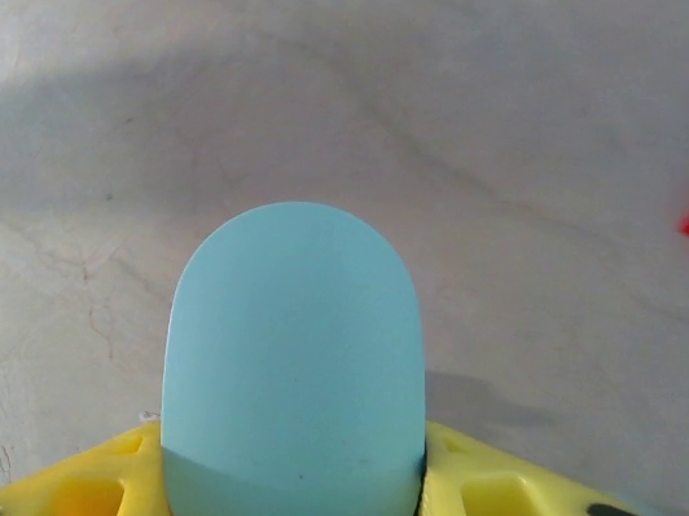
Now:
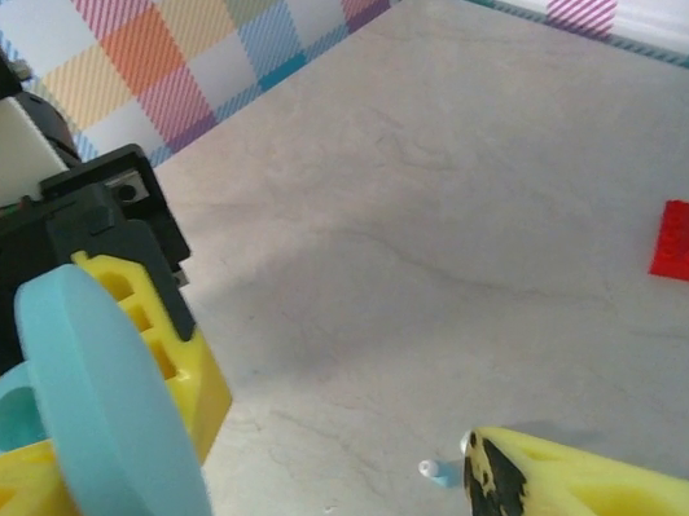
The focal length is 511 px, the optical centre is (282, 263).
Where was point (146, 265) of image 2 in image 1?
moved
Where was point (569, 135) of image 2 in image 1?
[637, 22]
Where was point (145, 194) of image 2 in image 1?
moved
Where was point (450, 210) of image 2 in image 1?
[451, 66]
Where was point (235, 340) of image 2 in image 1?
[93, 145]
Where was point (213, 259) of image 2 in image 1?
[101, 23]
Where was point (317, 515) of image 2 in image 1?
[130, 420]
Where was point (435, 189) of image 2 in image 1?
[441, 32]
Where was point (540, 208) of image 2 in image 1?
[569, 104]
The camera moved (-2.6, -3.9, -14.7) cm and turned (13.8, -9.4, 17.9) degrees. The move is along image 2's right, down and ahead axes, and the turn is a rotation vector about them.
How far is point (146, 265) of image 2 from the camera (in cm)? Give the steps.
In image 1: it moved, so can't triangulate
Depth ≈ 13.5 cm
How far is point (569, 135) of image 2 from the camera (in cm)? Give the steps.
In image 1: (637, 22)
Lens distortion: small
Corrected for the turn = (637, 22) rotated by (-13.8, 9.4, -17.9) degrees = (649, 31)
Shift in y = 31 − 135 = -104 px
Pixels from centre = 31 − 263 = -232 px
Depth = (focal length × move down − pixels from centre × move ahead) / shift = (511 × (-3.9) − (-232) × (-14.7)) / (-104) = (-1992.9 − 3410.4) / (-104) = -5403.3 / (-104) = 52.0 cm
